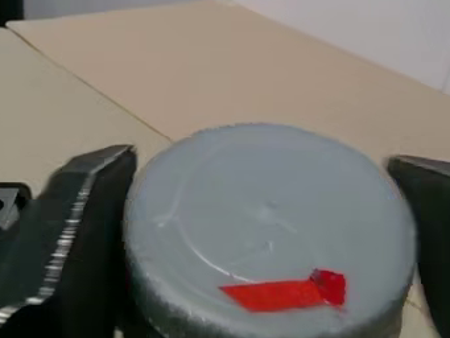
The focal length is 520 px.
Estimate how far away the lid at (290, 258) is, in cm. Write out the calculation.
Real size ~ 4.1 cm
Edges: (124, 217), (409, 288)
Apparent size = sqrt((409 - 124)**2 + (288 - 217)**2) = 294 px
Distance from the camera = focal length * real size / apparent size = 520 * 4.1 / 294 = 7.3 cm
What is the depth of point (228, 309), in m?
0.064
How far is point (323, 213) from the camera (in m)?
0.079
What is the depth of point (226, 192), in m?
0.081
